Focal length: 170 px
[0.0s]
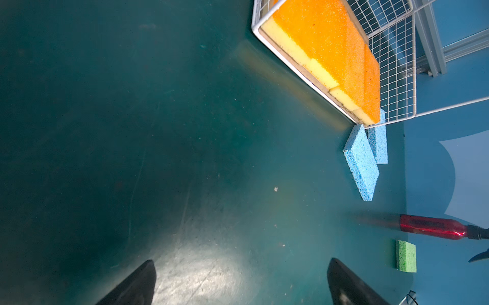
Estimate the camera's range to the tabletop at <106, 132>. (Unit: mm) About 105 mm.
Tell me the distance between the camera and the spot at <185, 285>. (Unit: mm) About 121 mm.
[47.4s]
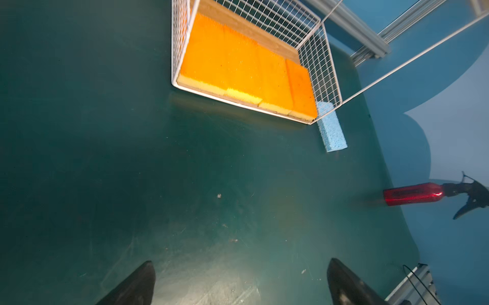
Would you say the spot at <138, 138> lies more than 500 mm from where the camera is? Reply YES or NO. NO.
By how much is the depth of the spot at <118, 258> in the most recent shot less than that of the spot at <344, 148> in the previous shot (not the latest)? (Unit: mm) 142 mm.
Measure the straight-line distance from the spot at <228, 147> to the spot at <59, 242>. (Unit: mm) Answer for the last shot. About 199 mm.
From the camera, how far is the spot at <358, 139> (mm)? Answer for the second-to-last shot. About 309 mm.
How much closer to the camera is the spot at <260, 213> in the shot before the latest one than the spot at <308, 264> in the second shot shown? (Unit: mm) 104 mm.
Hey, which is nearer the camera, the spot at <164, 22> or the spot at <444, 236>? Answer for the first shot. The spot at <164, 22>.
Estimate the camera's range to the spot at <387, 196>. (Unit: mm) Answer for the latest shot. About 492 mm.
